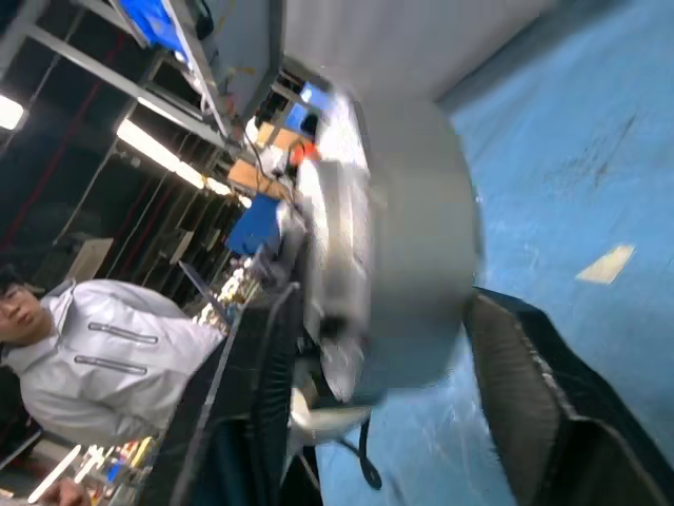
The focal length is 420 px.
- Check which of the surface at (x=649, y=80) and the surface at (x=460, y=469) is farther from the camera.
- The surface at (x=649, y=80).
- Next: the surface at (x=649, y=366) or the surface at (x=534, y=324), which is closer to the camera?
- The surface at (x=534, y=324).
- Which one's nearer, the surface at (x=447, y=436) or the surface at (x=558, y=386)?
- The surface at (x=558, y=386).
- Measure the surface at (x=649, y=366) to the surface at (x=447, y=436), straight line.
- 0.134 meters.
